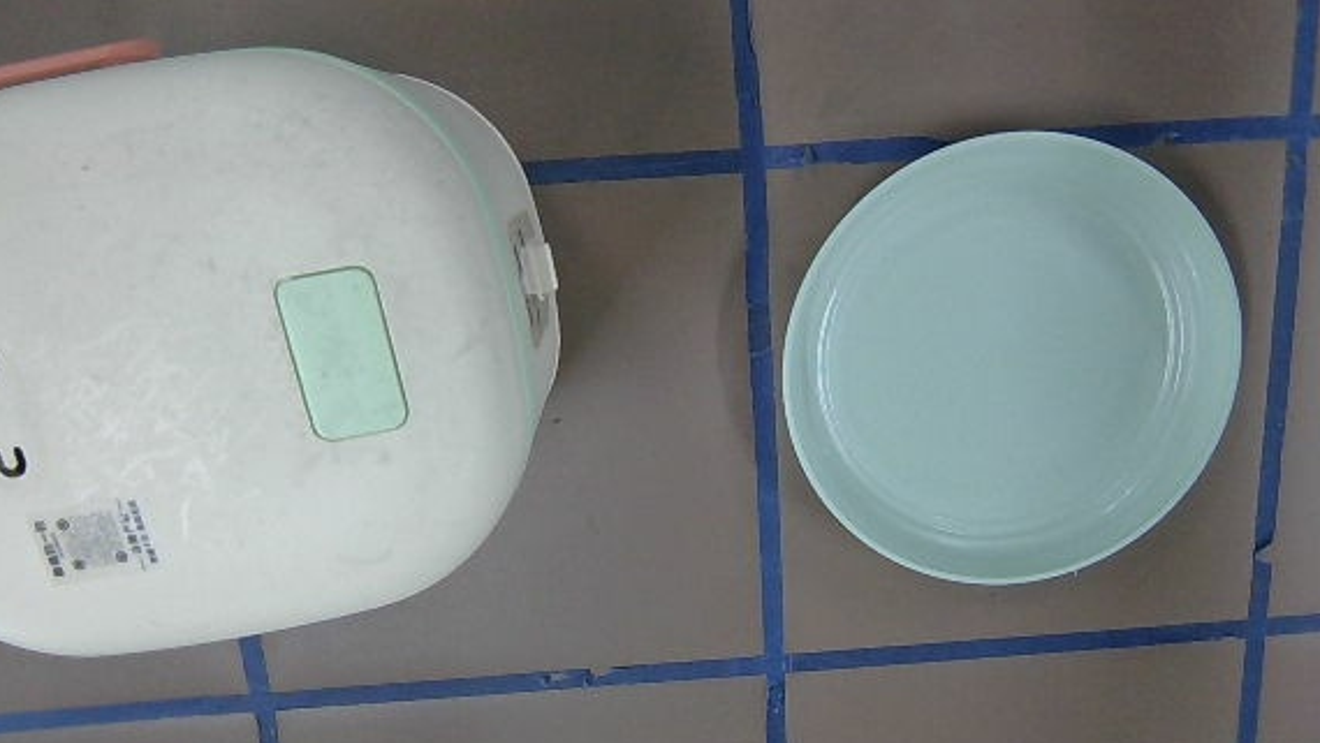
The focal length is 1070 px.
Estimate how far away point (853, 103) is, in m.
0.453
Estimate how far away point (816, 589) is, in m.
0.511
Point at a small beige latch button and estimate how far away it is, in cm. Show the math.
Pixel: (536, 260)
Endpoints: (534, 241), (542, 296)
Apparent span = √((542 − 534)² + (296 − 241)²) = 56 px
Actual span ≈ 1.9 cm
Depth = focal length × actual span ÷ apparent span = 1070 × 1.9 ÷ 56 = 36.3 cm
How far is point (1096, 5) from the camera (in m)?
0.447
